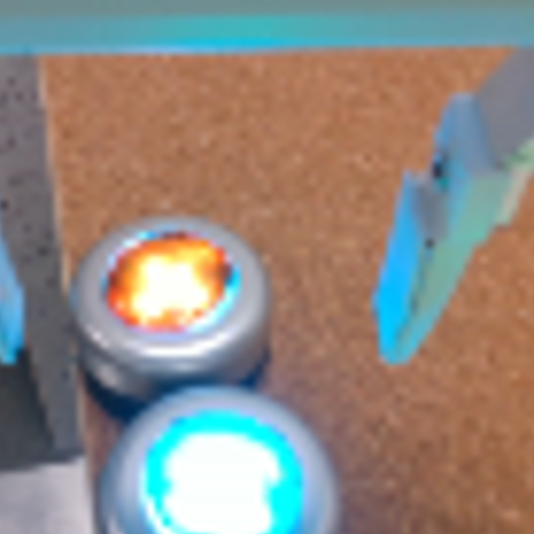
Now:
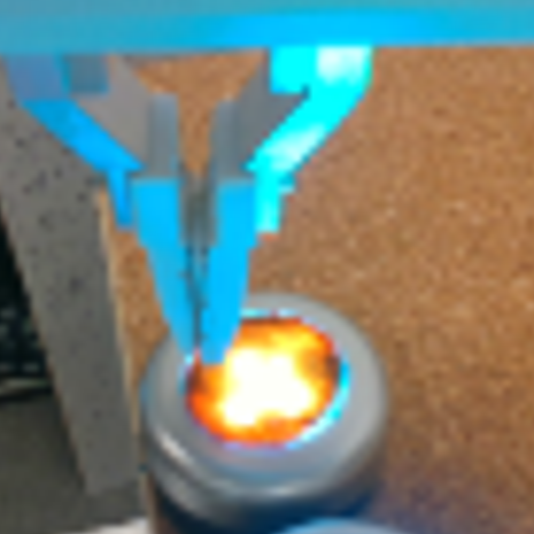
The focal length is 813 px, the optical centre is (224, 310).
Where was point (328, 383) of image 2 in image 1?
[220, 285]
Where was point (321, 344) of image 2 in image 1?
[216, 255]
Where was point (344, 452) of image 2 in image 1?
[227, 338]
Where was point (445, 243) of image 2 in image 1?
[341, 188]
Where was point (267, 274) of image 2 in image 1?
[187, 207]
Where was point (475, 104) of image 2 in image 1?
[382, 72]
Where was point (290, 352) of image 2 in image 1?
[191, 260]
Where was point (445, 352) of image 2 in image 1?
[330, 275]
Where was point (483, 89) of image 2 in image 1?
[390, 59]
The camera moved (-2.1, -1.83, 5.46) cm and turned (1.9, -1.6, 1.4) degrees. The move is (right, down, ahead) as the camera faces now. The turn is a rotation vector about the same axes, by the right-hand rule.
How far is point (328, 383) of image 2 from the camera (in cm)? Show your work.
In image 1: (220, 285)
Lens distortion: small
Corrected for the turn = (220, 285) rotated by (-1.9, 1.6, -1.4) degrees = (242, 312)
Disparity in x = 242 - 328 = -86 px
Pixels from centre = 242 - 224 = 18 px
Depth = (focal length * move right - pixels from centre * move ahead) / disparity = (813 * (-2.1) - 18 * 5.46) / (-86) = (-1707.3 - 98.28) / (-86) = -1805.58 / (-86) = 21.0 cm
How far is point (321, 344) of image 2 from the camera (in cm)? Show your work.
In image 1: (216, 255)
Lens distortion: small
Corrected for the turn = (216, 255) rotated by (-1.9, 1.6, -1.4) degrees = (238, 282)
Disparity in x = 238 - 321 = -83 px
Pixels from centre = 238 - 224 = 14 px
Depth = (focal length * move right - pixels from centre * move ahead) / disparity = (813 * (-2.1) - 14 * 5.46) / (-83) = (-1707.3 - 76.44) / (-83) = -1783.74 / (-83) = 21.5 cm
